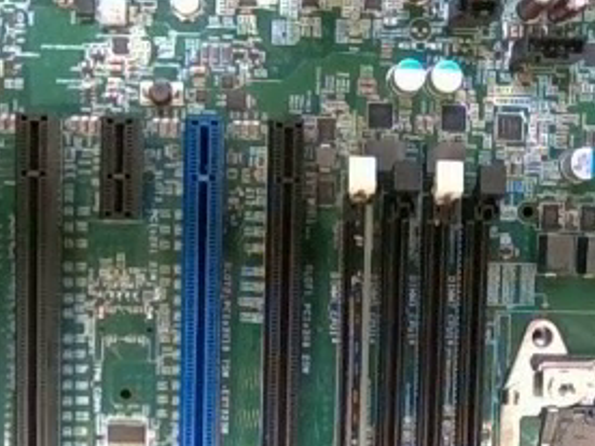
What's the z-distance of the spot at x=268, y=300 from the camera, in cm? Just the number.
21.0

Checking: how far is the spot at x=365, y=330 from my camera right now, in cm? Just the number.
21.2

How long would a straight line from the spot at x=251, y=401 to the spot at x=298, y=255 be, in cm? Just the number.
4.0

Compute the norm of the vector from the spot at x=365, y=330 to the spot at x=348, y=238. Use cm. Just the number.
2.4

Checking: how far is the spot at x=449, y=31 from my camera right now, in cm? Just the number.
22.0

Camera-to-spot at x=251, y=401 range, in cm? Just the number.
21.7

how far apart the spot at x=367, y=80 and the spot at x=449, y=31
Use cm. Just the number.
2.4

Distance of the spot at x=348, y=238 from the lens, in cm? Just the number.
21.5

